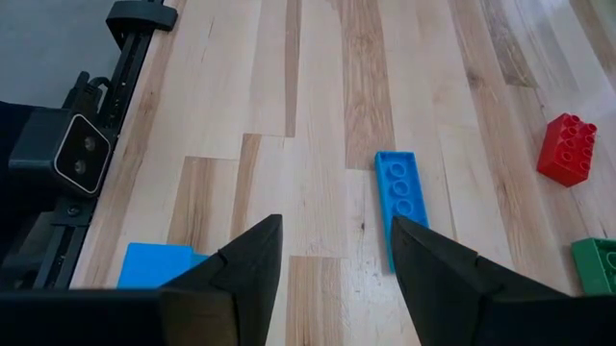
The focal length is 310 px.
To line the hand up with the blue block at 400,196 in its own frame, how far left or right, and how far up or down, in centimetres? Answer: right 6.2 centimetres / down 4.7 centimetres
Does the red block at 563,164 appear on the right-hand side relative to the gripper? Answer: yes
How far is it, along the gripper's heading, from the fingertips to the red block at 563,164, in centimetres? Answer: 16.0 centimetres
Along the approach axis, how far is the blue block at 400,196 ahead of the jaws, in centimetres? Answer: 12.9 centimetres
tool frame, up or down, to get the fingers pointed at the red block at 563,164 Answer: down
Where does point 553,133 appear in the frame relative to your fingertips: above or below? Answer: above
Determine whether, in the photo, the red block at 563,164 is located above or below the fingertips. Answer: above
